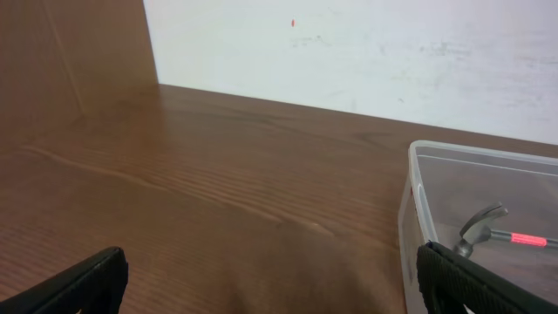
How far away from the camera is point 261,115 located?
573 millimetres

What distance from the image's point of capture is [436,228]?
13.16 inches

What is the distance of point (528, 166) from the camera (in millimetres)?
273

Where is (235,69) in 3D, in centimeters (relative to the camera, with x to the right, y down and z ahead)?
(-9.9, -19.5, 62.4)

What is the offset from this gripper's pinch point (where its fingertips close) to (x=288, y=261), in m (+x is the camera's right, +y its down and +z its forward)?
(0.009, 0.072, 0.195)

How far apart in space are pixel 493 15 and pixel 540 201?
0.321m

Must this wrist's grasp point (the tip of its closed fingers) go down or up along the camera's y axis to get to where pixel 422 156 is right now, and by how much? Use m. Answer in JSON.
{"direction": "up", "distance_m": 0.035}

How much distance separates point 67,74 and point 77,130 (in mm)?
98

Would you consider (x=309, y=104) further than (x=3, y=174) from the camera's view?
Yes

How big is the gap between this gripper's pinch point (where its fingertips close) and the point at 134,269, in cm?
4.5

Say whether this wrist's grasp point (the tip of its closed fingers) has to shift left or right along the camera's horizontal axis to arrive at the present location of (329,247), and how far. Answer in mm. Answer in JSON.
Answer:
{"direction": "right", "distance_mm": 54}

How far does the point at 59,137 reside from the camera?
472 millimetres

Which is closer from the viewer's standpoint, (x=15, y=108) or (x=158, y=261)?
(x=158, y=261)

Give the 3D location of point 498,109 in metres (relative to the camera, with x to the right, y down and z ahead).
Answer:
(0.400, -0.089, 0.515)

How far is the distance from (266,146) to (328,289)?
0.856 ft

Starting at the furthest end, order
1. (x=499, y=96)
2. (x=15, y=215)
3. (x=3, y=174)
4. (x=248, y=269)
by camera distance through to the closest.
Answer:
1. (x=499, y=96)
2. (x=3, y=174)
3. (x=15, y=215)
4. (x=248, y=269)

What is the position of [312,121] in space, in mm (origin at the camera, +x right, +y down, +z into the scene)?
(63, -71, 559)

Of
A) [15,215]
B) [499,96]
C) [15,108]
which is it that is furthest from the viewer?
[499,96]

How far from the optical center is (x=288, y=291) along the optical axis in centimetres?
26.2

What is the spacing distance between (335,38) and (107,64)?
44.9 cm

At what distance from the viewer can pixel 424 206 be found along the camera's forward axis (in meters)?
0.206

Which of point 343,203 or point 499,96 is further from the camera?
point 499,96

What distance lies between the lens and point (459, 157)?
0.939ft

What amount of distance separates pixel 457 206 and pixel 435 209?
2.3cm

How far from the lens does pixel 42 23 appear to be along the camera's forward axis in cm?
43.7

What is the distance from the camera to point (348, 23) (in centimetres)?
51.1

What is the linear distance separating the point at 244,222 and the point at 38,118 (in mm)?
406
